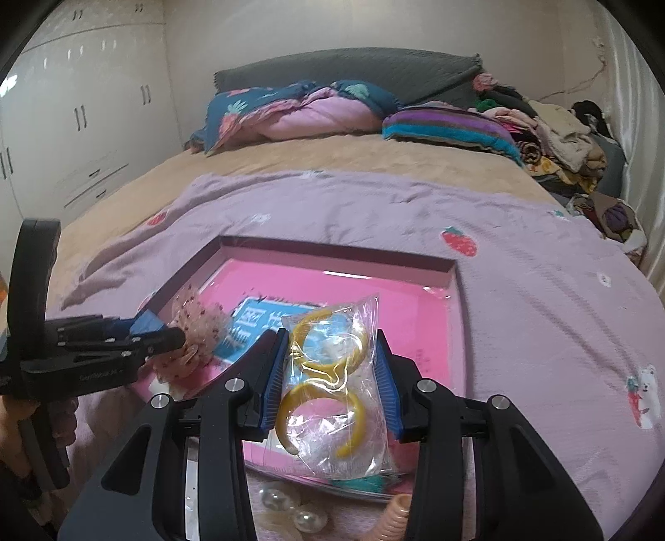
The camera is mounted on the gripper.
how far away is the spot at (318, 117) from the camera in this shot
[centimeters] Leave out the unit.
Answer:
102.7
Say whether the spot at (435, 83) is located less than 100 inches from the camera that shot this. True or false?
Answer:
True
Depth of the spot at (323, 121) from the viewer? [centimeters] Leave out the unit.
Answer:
103.5
